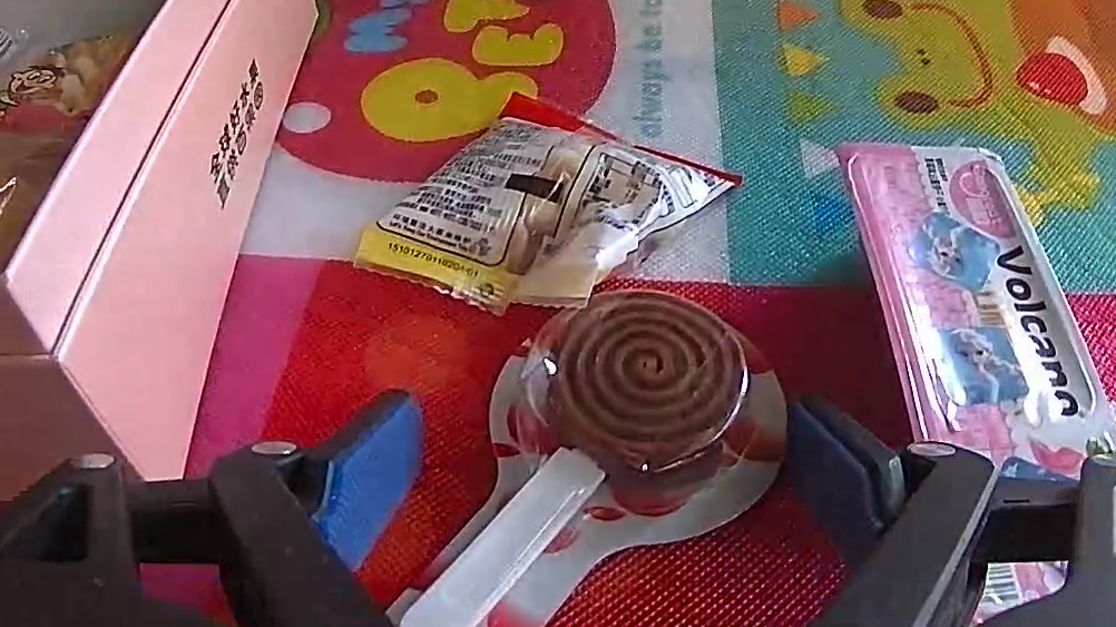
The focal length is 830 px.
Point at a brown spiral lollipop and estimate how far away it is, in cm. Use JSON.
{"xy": [643, 381], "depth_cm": 15.6}
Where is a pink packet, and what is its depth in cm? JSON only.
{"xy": [989, 345], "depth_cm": 14.9}
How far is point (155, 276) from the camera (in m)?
0.149
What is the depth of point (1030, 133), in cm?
22.9
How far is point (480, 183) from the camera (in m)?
0.195
